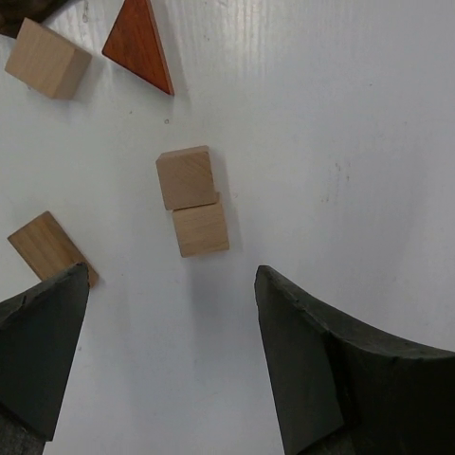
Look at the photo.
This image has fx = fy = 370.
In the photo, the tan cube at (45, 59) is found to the left of the gripper.
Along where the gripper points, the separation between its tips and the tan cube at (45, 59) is 11cm.
